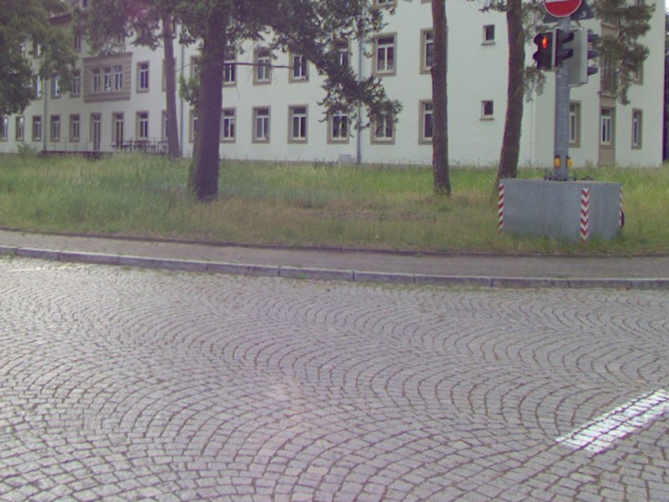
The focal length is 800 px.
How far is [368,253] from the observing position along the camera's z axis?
11966mm

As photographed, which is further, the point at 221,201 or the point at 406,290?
the point at 221,201

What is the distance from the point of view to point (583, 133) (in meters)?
42.4

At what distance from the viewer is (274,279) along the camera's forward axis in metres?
9.74

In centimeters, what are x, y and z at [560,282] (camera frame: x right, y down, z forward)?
(275, 34, 1093)

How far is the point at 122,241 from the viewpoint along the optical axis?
12.1 metres

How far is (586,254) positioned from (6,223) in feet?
31.7

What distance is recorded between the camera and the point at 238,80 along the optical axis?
49.7 meters

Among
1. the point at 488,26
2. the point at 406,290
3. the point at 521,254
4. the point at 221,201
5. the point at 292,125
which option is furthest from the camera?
the point at 292,125

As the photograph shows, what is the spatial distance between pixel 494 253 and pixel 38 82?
60320mm

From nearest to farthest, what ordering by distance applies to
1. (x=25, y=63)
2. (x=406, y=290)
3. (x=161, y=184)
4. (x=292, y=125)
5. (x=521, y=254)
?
(x=406, y=290) → (x=521, y=254) → (x=161, y=184) → (x=292, y=125) → (x=25, y=63)

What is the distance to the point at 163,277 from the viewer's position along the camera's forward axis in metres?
9.36

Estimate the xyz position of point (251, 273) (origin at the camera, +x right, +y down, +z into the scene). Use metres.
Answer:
(-1.08, 0.29, 10.32)

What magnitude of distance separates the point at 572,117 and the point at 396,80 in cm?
863

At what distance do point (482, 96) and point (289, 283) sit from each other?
32332 millimetres

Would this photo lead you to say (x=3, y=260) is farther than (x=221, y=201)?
No

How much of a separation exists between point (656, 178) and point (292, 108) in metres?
26.6

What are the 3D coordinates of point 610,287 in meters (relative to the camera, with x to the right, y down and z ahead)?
(3.26, 0.38, 10.74)

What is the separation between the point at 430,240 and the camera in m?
12.7

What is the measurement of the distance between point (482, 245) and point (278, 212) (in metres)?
4.43

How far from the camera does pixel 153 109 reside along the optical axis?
180ft

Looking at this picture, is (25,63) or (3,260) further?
(25,63)

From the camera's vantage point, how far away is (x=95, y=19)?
38.9ft
